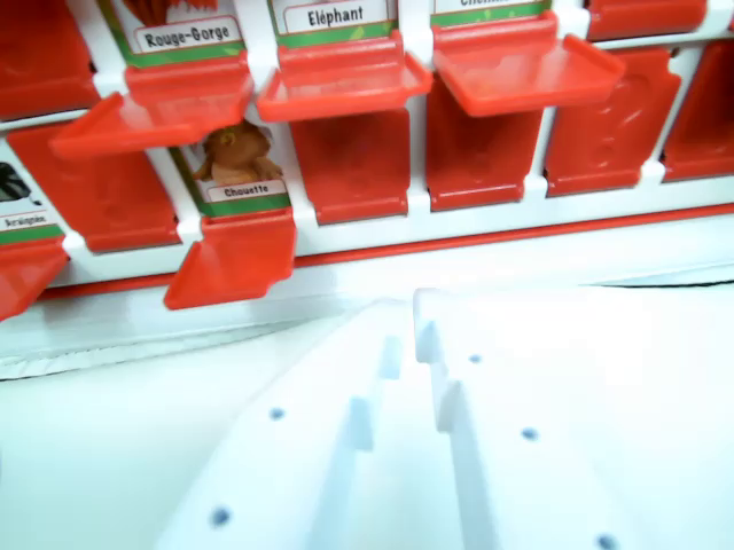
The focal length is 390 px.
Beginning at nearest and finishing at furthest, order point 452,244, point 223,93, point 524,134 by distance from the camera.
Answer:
point 223,93
point 524,134
point 452,244

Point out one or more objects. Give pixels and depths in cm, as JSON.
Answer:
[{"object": "red plastic flap board", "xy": [482, 224], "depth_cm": 11.8}]

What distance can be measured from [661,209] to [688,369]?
0.209 feet

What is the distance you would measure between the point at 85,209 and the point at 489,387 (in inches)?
4.20

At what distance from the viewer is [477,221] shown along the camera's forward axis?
11.7cm

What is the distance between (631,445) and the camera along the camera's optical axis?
139 millimetres

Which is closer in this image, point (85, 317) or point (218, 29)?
point (218, 29)

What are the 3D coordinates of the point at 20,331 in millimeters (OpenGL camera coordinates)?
(-116, -24, -131)

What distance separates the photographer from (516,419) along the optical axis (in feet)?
0.189

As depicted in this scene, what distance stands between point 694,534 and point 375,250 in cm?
15.2

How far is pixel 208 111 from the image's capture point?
71 millimetres

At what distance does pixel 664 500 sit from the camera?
0.453 feet

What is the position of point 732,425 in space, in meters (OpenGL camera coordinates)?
(0.130, -0.059, -0.140)

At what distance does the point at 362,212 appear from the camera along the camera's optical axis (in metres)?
0.111

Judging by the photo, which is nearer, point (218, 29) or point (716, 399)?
point (218, 29)

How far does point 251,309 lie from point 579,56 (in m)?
0.111

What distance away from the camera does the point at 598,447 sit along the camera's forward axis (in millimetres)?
139

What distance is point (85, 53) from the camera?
0.080 metres
